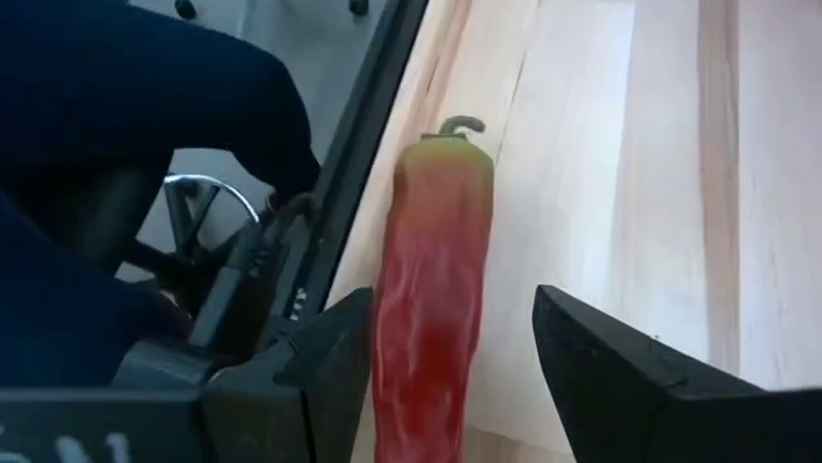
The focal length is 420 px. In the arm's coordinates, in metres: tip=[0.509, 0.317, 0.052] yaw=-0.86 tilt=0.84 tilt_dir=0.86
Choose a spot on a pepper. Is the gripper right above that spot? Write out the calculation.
Pepper: pixel (430, 302)
Spot straight below the gripper: (458, 319)
Error right in the picture ≈ -0.007 m
Error up in the picture ≈ 0.005 m
Picture right, in the arm's axes = (cos(yaw), sin(yaw)) = (cos(-0.86), sin(-0.86)) = (0.652, -0.758)
Picture up, in the arm's axes = (-sin(yaw), cos(yaw)) = (0.758, 0.652)
Move = error right × picture right + error up × picture up = -0.007 × (0.652, -0.758) + 0.005 × (0.758, 0.652) = (-0.001, 0.009) m
New position = tip + move = (0.509, 0.317) + (-0.001, 0.009) = (0.508, 0.326) m
Length of the move = √((-0.001)² + 0.009²) = 0.009 m
Lined up (within 0.02 m)? 0.009 < 0.02, so yes
